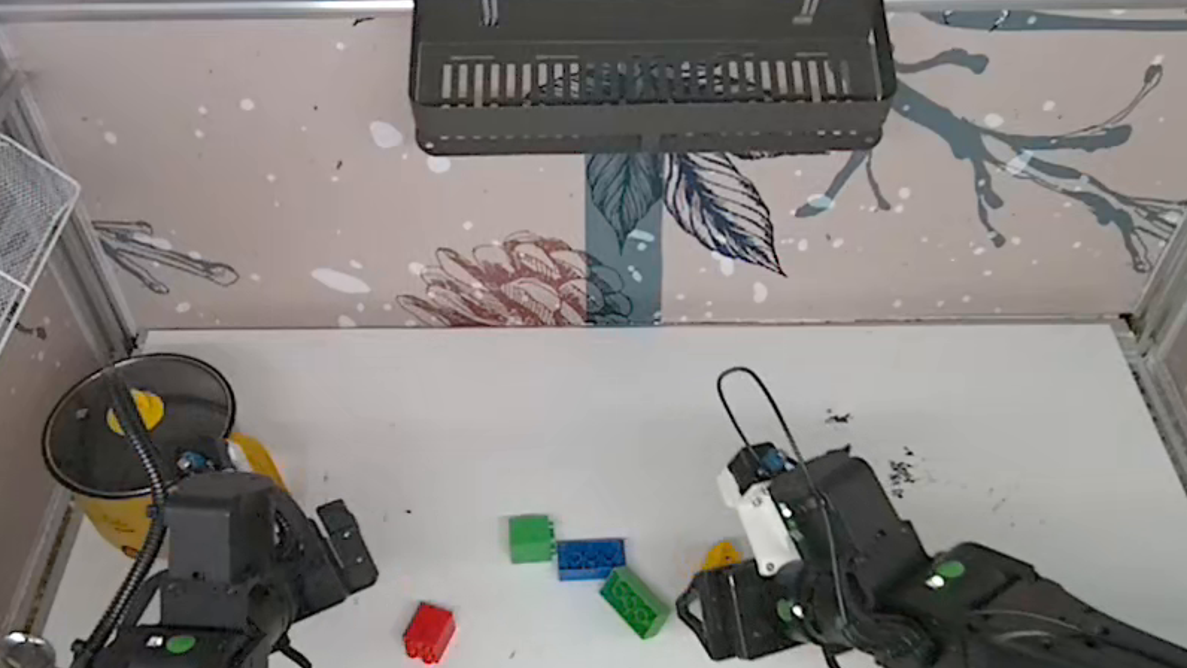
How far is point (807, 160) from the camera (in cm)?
112.2
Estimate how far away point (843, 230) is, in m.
1.187
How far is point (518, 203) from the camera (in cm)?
115.4
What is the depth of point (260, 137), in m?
1.090
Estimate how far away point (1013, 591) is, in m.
0.607
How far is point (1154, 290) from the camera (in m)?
1.226
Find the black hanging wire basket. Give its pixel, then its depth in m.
(491, 70), 0.957 m
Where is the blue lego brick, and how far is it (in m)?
(577, 561), 1.015 m
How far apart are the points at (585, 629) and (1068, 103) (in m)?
0.700
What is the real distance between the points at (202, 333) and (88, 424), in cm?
26.8
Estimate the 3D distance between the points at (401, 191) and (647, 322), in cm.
32.4
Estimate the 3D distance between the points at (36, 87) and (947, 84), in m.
0.875
